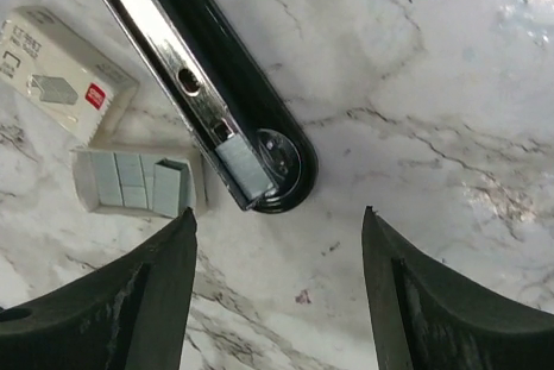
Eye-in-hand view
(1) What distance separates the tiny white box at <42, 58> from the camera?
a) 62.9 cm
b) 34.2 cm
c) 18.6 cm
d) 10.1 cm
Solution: c
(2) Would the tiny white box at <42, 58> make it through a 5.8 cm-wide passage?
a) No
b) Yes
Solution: b
